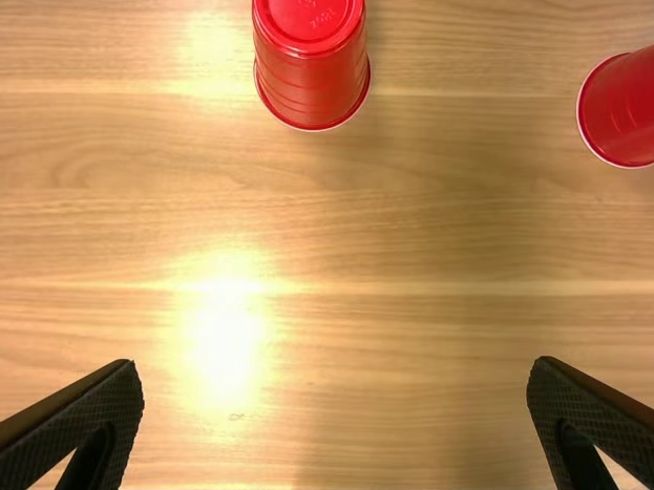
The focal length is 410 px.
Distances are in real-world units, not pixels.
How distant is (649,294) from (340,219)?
276mm

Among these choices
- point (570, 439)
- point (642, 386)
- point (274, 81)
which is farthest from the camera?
point (642, 386)

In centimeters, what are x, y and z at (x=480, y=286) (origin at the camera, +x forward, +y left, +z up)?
(34.7, -13.0, -3.6)

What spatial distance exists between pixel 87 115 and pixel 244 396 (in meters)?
0.265

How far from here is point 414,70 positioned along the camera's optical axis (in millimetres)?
336

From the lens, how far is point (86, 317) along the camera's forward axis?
13.47 inches

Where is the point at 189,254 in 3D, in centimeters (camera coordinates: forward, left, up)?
(34.1, 11.4, -0.8)

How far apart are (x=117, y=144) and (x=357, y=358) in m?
0.267

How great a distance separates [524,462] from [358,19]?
1.233 ft

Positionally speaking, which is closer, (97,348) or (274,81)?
(274,81)

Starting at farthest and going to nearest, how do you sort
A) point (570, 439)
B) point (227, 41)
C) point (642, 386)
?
point (642, 386) > point (227, 41) > point (570, 439)

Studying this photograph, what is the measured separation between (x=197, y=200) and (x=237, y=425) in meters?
0.193

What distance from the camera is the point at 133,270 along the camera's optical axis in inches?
13.41

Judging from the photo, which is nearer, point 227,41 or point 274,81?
point 274,81

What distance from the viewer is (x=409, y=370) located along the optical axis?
0.350m

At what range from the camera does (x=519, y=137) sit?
0.341 m

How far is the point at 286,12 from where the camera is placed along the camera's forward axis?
8.82 inches

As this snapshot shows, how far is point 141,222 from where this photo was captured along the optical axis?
339 millimetres

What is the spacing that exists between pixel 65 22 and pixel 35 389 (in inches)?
11.96

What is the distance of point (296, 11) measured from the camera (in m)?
0.224

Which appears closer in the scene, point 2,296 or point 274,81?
point 274,81

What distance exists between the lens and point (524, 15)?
0.336 m

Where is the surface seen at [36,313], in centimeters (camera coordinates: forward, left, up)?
(34.1, 24.2, -5.7)
